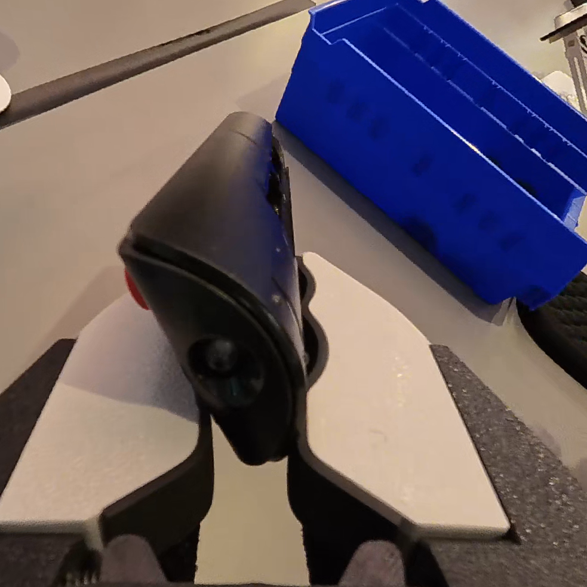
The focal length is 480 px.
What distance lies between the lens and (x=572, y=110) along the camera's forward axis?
19.76 inches

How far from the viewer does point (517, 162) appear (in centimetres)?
54.4

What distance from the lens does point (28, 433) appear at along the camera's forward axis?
0.071 metres

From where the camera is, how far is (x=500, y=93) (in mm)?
521

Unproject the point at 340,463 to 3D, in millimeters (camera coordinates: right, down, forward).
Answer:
(6, 25, 72)

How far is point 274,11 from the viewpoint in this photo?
56.9 centimetres

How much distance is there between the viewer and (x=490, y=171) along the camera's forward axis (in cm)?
36.6

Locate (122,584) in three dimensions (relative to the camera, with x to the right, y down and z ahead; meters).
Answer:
(-0.019, 0.032, 0.052)

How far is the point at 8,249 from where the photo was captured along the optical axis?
0.272 metres

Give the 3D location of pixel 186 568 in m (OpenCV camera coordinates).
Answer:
(-0.053, 0.133, 0.230)

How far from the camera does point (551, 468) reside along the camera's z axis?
0.074 metres

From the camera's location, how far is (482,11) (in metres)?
0.984
